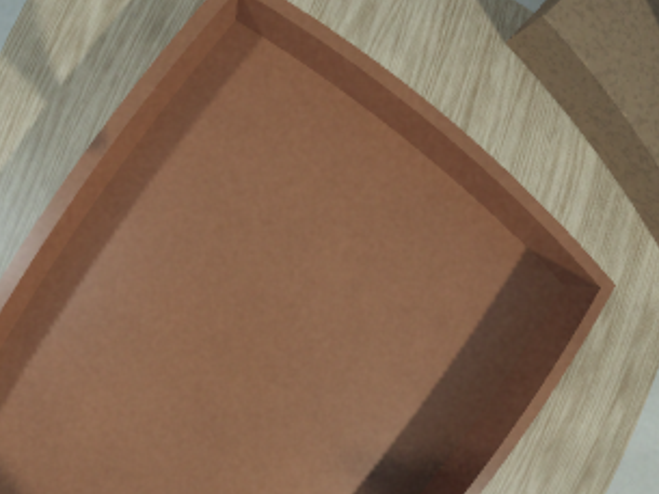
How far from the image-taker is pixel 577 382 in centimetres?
27.8

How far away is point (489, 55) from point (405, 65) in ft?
0.168

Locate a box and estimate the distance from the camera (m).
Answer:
(647, 89), 0.250 m

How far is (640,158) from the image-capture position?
0.846ft

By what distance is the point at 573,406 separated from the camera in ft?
0.909

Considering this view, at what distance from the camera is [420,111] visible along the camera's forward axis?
8.90 inches

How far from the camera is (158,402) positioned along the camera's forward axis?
22.7cm

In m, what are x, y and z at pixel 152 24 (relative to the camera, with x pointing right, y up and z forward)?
(-0.080, 0.111, 0.238)

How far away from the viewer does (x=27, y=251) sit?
189 mm

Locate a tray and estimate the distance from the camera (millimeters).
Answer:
(251, 341), 237 millimeters

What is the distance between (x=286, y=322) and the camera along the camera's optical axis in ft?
0.791

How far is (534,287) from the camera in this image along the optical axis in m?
0.270

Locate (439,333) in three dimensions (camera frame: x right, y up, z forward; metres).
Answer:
(0.054, -0.040, 0.257)
